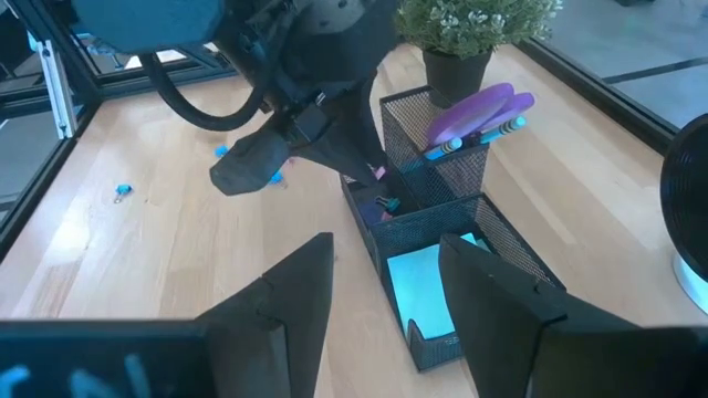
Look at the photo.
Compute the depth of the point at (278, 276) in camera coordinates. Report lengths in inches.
Around 3.0 inches
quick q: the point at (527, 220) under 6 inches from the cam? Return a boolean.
False
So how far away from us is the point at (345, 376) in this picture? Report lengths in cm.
Around 25.5 centimeters
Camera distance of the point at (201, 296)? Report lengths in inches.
Around 12.5 inches
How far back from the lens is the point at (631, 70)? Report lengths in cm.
Around 195.6 centimeters
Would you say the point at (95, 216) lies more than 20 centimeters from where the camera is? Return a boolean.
True
